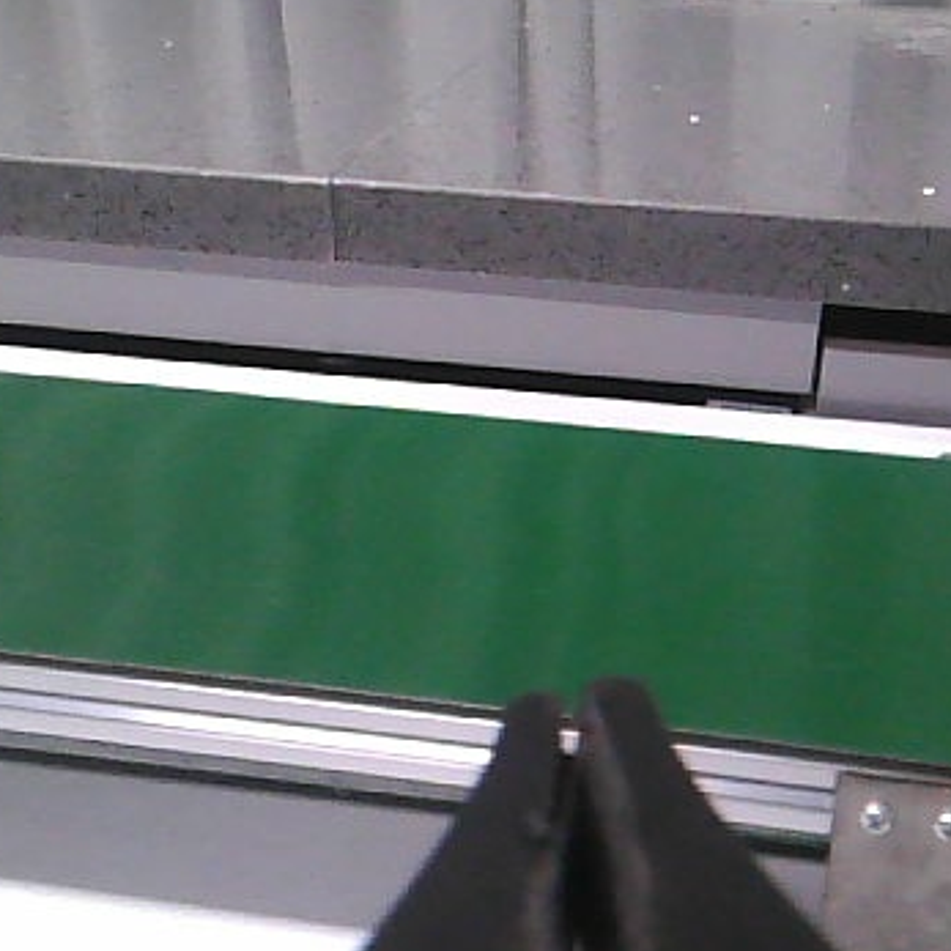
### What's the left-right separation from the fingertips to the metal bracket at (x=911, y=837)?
That's 0.07 m right.

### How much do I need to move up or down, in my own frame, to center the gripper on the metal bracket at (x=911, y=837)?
You need 0.12 m down.

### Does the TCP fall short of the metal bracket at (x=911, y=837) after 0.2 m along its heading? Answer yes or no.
No

